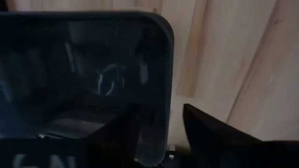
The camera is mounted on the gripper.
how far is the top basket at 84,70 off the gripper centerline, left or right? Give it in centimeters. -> Left: 10.5 cm.
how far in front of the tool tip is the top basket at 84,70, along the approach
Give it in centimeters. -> 11.3 cm.
